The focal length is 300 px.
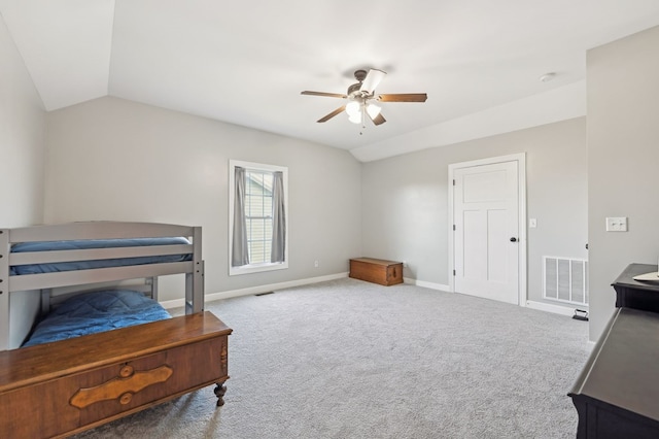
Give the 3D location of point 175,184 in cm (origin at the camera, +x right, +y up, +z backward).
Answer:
(-208, 47, -406)

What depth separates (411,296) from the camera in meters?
4.52

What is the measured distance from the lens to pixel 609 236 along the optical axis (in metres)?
2.52

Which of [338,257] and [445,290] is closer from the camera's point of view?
[445,290]

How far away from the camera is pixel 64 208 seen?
11.0ft

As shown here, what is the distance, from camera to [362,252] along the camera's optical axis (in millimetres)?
6258

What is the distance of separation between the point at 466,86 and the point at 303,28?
195cm

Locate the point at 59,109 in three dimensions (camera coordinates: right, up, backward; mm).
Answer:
(-2997, 1216, -3324)

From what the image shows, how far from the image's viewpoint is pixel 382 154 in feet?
18.7

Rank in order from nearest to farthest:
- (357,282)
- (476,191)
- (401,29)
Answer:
(401,29), (476,191), (357,282)

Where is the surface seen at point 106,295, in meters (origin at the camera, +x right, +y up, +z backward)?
(-2.28, -0.77, -3.07)

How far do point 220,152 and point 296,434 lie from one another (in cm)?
383

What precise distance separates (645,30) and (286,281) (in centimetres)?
497

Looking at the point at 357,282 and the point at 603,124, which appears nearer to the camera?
the point at 603,124

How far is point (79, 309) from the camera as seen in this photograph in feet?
9.00

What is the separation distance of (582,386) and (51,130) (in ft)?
15.3

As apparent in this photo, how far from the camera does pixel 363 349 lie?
8.93 ft

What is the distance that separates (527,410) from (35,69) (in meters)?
4.48

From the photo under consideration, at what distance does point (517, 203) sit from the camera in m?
4.08

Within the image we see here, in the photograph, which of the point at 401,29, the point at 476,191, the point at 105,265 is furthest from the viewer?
the point at 476,191

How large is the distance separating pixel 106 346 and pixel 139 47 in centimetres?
237

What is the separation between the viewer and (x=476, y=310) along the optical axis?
383 centimetres
